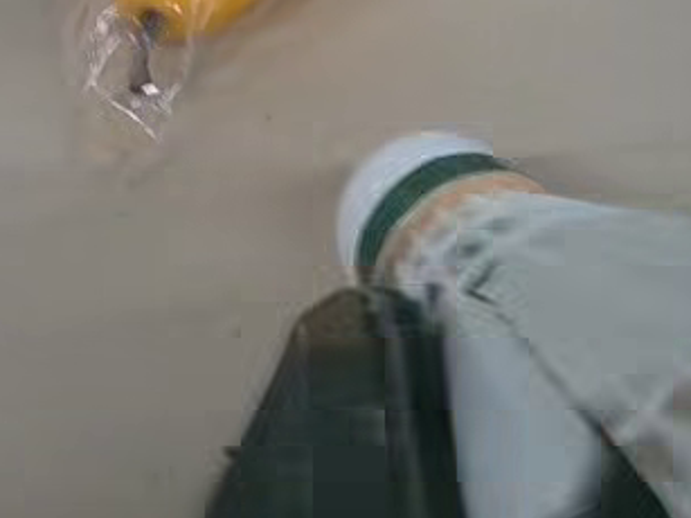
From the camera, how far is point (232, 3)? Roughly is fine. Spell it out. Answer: Seventeen centimetres.
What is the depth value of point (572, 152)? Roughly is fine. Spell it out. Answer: Fourteen centimetres.
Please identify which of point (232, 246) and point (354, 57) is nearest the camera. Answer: Point (232, 246).
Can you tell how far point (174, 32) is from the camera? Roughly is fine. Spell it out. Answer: Seventeen centimetres.
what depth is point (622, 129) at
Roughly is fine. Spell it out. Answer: Fourteen centimetres.
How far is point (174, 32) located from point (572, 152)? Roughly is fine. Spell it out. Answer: Eight centimetres.
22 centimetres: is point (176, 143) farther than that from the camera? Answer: No.
